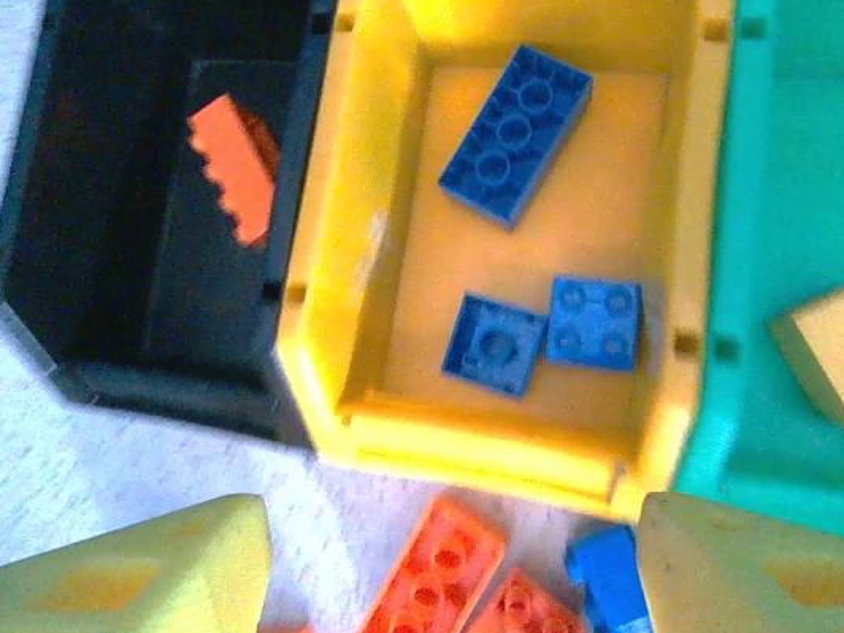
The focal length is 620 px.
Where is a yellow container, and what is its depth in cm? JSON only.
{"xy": [629, 3], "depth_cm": 20.2}
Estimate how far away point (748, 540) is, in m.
0.073
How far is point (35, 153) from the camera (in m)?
0.225
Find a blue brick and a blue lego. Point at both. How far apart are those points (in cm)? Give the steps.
Blue brick: at (498, 165), depth ≈ 24.2 cm
Blue lego: at (594, 313), depth ≈ 22.3 cm
Gap across the image ≈ 6.5 cm
Depth gap = 24.2 - 22.3 = 1.9 cm
Total distance = √(gap across the image² + depth gap²) = √(6.5² + 1.9²) = 6.8 cm
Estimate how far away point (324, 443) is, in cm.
22.1
